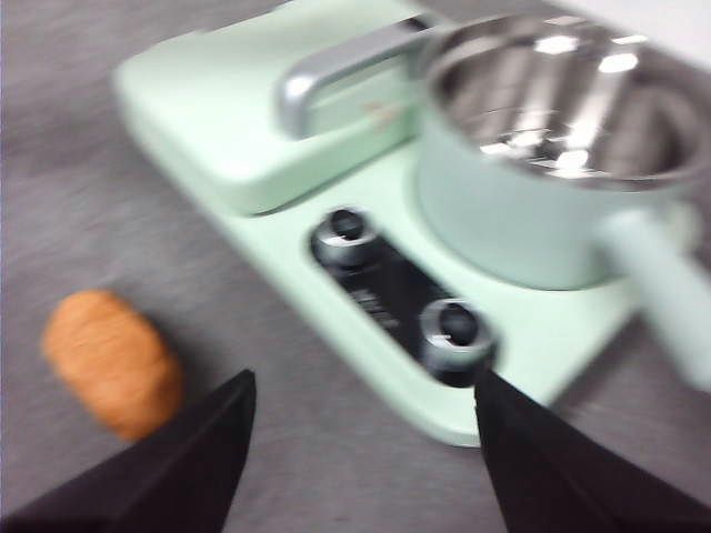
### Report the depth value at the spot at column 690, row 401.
31.5 centimetres

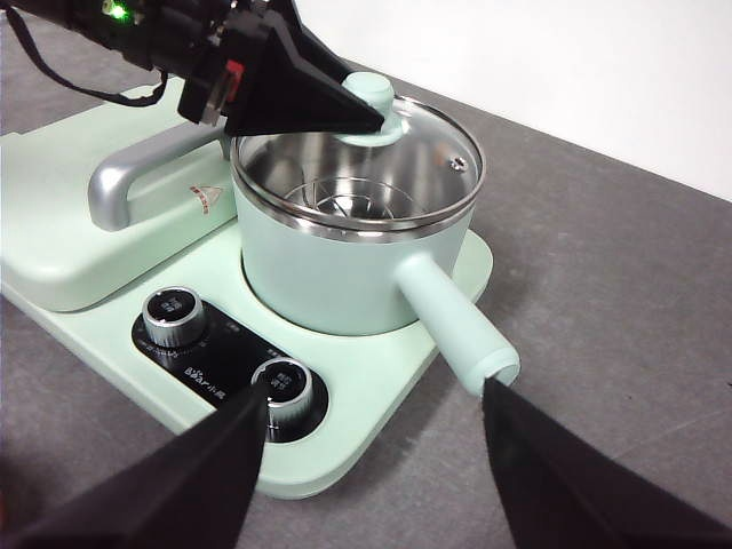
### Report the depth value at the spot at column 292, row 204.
27.6 centimetres

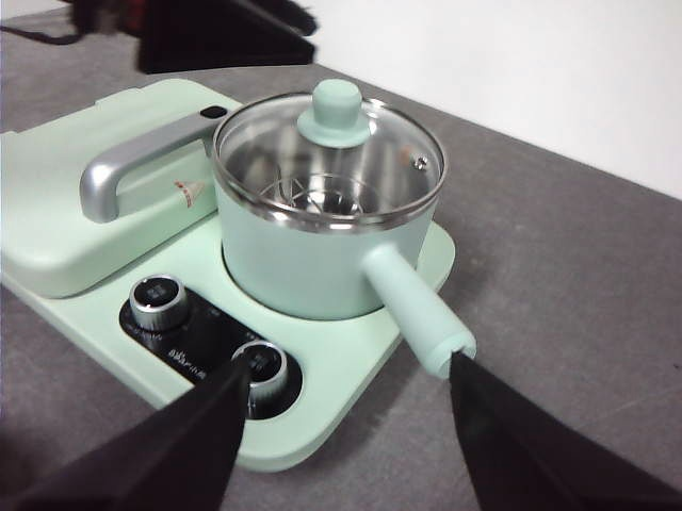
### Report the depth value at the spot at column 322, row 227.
27.6 centimetres

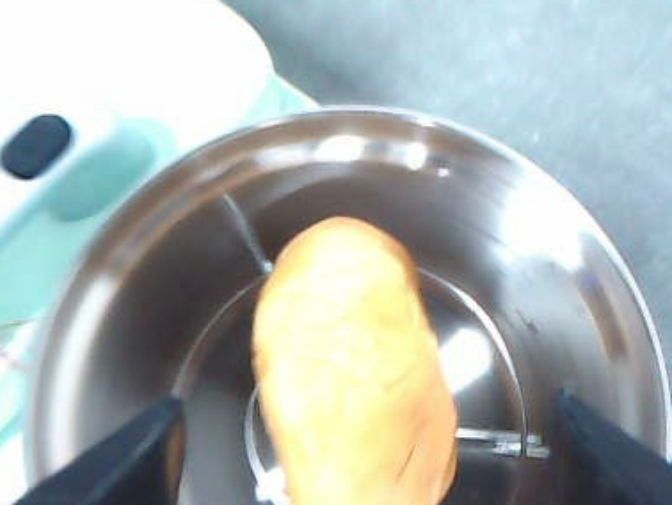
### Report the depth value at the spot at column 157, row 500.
10.9 centimetres

